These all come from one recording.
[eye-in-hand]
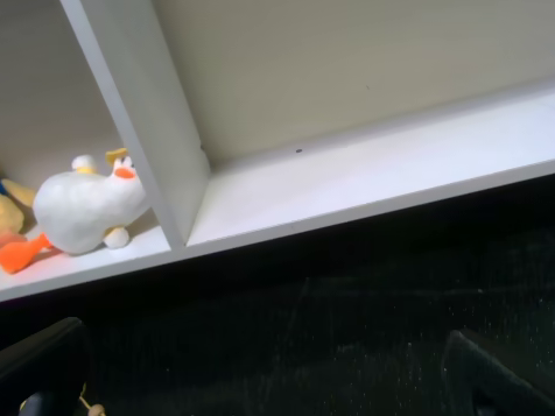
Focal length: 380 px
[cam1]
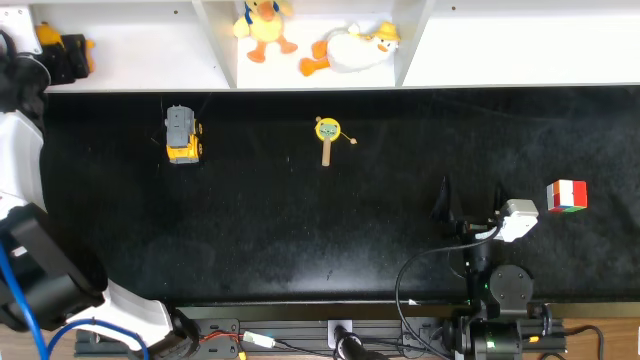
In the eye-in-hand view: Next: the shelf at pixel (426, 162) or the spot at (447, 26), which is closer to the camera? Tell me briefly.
The shelf at pixel (426, 162), it seems.
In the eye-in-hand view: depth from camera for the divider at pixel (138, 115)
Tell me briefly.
Roughly 29.1cm.
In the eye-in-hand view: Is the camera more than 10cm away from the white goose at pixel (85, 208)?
yes
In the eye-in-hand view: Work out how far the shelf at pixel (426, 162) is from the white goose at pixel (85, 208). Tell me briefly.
Best guess: 30.4cm.
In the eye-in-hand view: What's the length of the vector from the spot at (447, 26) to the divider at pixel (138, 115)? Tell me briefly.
It comes to 36.7cm.
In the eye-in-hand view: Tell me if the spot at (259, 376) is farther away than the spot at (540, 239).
no
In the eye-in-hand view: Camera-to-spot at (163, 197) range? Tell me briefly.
It's roughly 30.3cm from the lens.
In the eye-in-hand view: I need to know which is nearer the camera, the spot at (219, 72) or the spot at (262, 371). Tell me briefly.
The spot at (262, 371) is closer.
